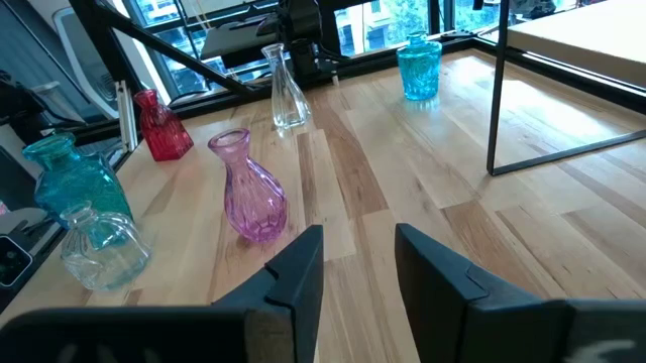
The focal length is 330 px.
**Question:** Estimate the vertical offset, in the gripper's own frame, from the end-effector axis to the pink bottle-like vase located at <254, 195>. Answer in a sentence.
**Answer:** The up/down offset of the pink bottle-like vase located at <254, 195> from the tool axis, in the end effector's frame, is 63 millimeters down.

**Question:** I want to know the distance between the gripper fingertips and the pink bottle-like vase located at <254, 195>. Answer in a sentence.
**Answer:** The distance from the fingertips to the pink bottle-like vase located at <254, 195> is 211 millimeters.

